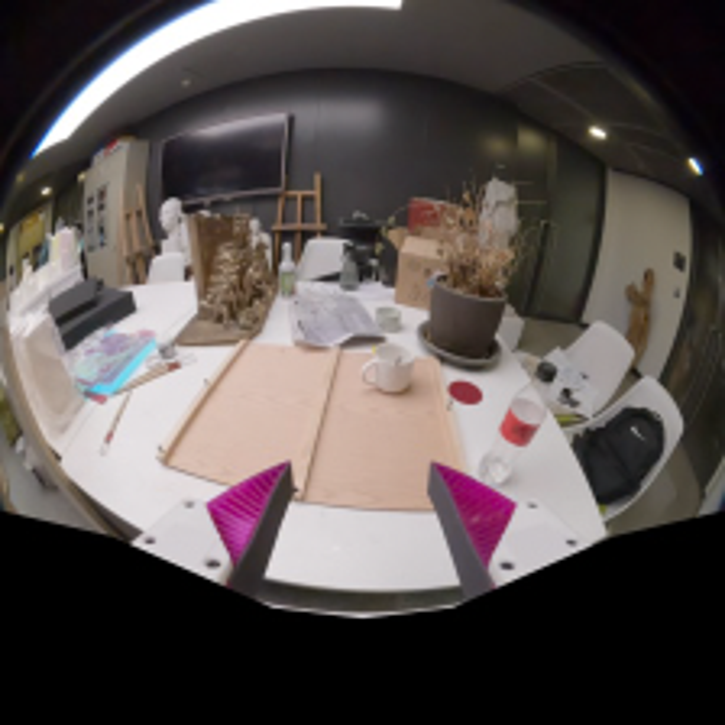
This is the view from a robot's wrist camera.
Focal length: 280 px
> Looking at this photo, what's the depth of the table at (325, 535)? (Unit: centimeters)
Roughly 35.4 cm from the viewpoint.
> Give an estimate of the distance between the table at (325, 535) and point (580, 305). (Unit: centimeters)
Roughly 445.0 cm in a straight line.
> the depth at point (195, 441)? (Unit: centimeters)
Somewhere near 46.6 cm.
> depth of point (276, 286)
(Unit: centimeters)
It's 110.5 cm away.
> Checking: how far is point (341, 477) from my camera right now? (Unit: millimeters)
Roughly 446 mm.
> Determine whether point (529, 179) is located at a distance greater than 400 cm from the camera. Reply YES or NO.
NO
